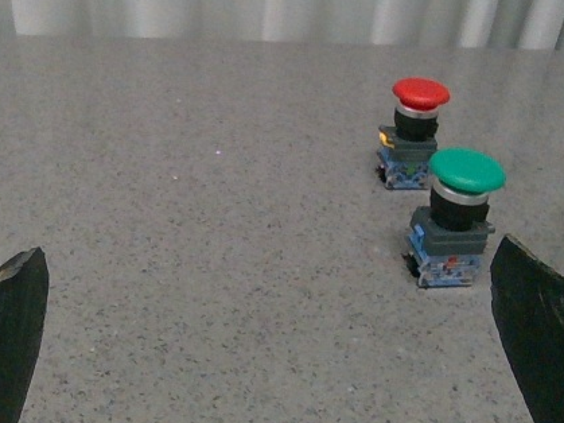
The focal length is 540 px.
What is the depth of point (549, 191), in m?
0.396
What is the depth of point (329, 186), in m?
0.396
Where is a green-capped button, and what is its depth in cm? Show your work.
Position in the image: (467, 170)
Opposite edges: (431, 171), (502, 171)
Size in pixels = 502 - 431 = 71 px
Real size ≈ 3.5 cm
Distance from the camera = focal length * real size / size in pixels = 540 * 3.5 / 71 = 26.6 cm
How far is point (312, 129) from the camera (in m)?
0.475
